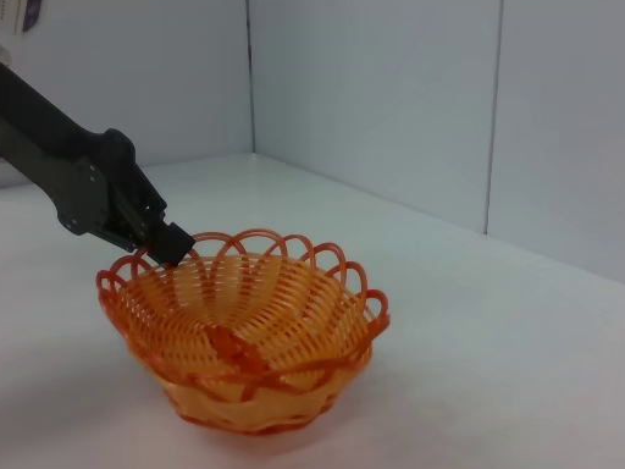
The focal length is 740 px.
(1) What's the z-distance of the surface at (143, 134) from the camera? Answer in cm. Round it.
Solution: 88 centimetres.
(2) Estimate the camera's range to the surface at (193, 50). Answer in cm. Round it.
Solution: 89 centimetres.
(3) Determine the distance from the surface at (477, 39) to the surface at (490, 72). Answer in cm. Round it.
Solution: 3 centimetres.
(4) Tell me the distance between the camera and the surface at (490, 72). Answer in cm. Round it.
Solution: 59 centimetres.
(5) In this photo, does the surface at (621, 167) lie less than 70 centimetres from the point the shot was taken from?
Solution: Yes.
(6) depth from camera for the surface at (173, 464)
Answer in cm. Round it.
Solution: 34 centimetres.
